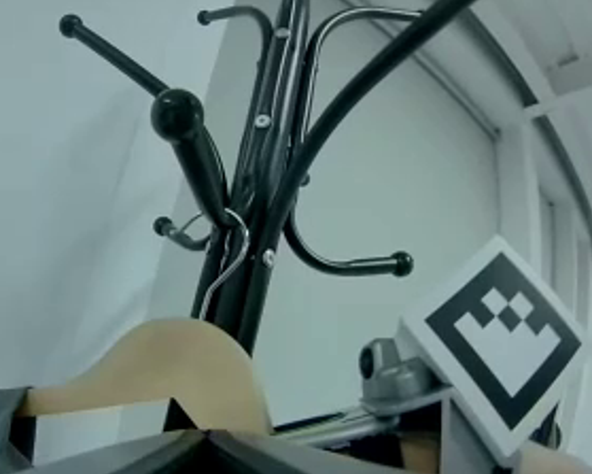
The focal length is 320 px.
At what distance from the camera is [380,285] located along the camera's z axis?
981 millimetres

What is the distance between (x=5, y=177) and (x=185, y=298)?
41.0 cm

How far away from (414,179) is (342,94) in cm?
105.0

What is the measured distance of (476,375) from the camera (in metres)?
0.11

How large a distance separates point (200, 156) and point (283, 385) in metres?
0.72

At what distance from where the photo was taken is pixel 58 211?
1.225ft

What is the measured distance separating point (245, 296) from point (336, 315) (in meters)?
0.69

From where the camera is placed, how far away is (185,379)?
148 millimetres

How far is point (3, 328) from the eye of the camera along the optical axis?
0.30 m

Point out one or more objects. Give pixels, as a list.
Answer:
- hanger (149, 370)

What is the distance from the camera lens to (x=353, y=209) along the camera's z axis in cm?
95.5

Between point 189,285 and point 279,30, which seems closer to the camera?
point 279,30

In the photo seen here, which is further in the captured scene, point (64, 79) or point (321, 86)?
point (321, 86)

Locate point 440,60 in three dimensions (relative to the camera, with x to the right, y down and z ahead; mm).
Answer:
(675, -791, 1405)

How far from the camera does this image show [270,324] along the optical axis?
2.424 ft

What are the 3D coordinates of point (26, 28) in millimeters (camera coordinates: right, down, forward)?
(-417, -378, 376)

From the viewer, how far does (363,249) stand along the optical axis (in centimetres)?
95.7

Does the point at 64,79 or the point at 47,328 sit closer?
the point at 47,328
